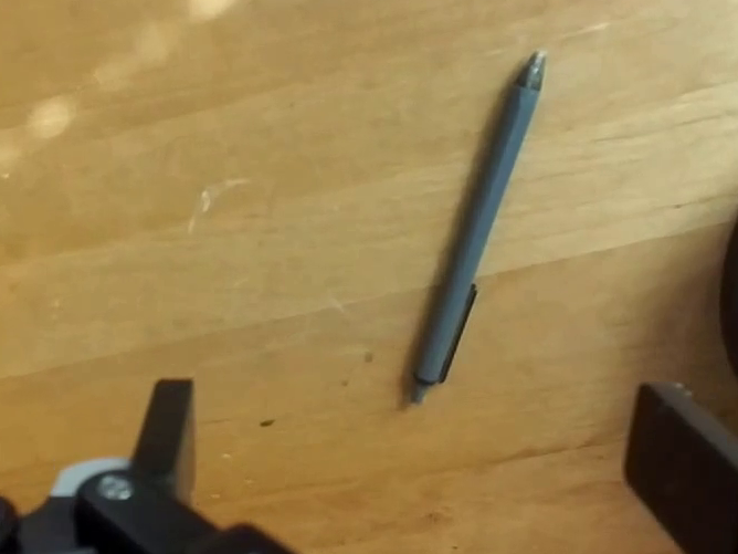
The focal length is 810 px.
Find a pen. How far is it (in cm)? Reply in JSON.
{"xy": [476, 230], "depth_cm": 30.8}
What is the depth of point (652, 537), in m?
0.36
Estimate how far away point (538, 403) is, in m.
0.34
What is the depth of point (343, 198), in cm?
31.6
